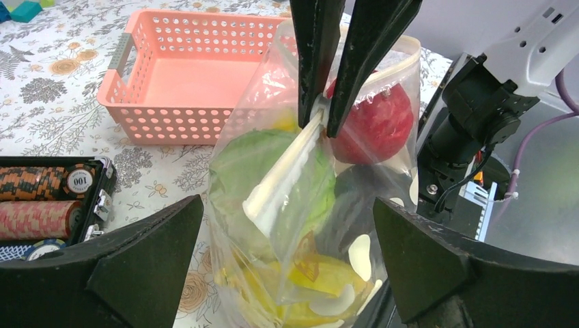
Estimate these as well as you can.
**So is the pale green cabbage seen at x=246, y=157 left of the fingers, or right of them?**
left

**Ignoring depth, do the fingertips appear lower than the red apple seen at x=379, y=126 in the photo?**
yes

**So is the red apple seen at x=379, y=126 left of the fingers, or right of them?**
right

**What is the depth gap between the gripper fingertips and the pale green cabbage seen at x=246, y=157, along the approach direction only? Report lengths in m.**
0.044m

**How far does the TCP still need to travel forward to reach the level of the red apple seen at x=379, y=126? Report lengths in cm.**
5.2cm

